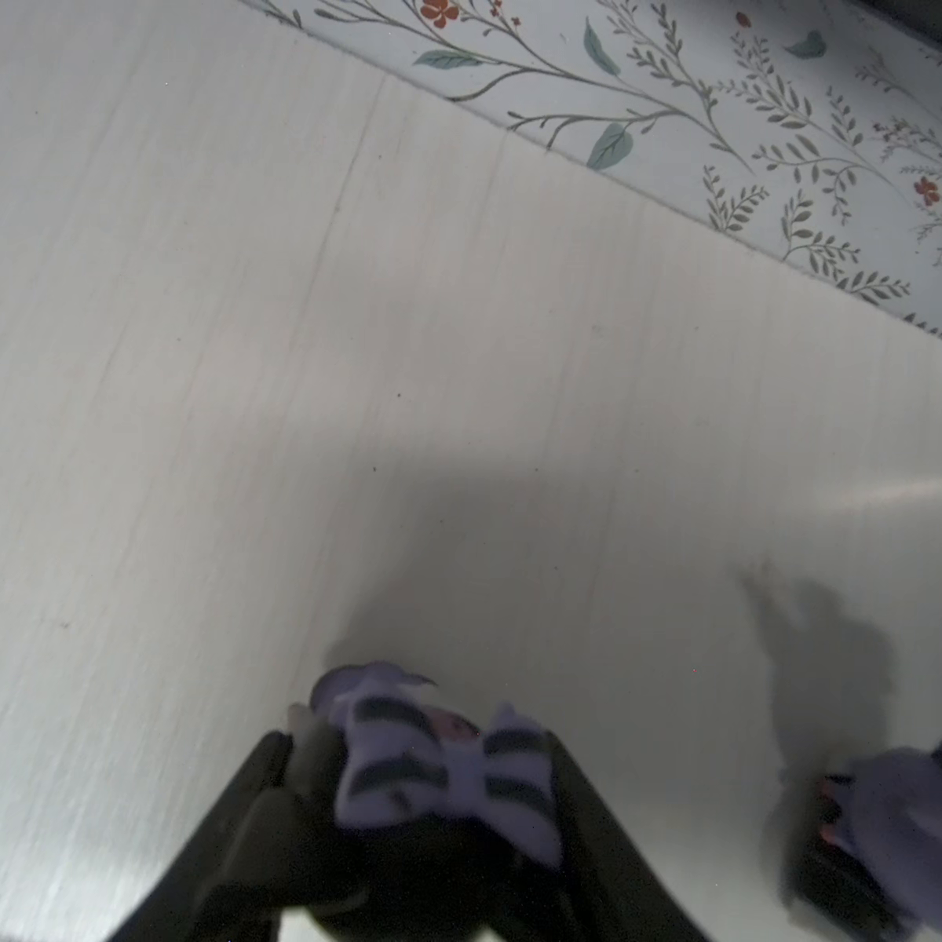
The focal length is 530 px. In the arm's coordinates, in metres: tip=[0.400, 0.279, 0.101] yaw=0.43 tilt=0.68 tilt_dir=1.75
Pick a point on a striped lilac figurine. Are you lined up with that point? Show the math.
Striped lilac figurine: pixel (444, 766)
Going straight down, the gripper lands at: (406, 760)
Offset right in the image ~ 0.000 m
Offset up in the image ~ 0.009 m
Image right, in the arm's axes = (cos(yaw), sin(yaw)) = (cos(0.43), sin(0.43)) = (0.909, 0.417)
Image up, in the arm's axes = (-sin(yaw), cos(yaw)) = (-0.417, 0.909)
Move = offset right * image right + offset up * image up = 0.000 * (0.909, 0.417) + 0.009 * (-0.417, 0.909) = (-0.004, 0.008) m
Target = tip + move = (0.400, 0.279) + (-0.004, 0.008) = (0.396, 0.287) m
Length of the move = sqrt((-0.004)**2 + 0.008**2) = 0.009 m
Lined up (within 0.02 m)? 0.009 < 0.02, so yes
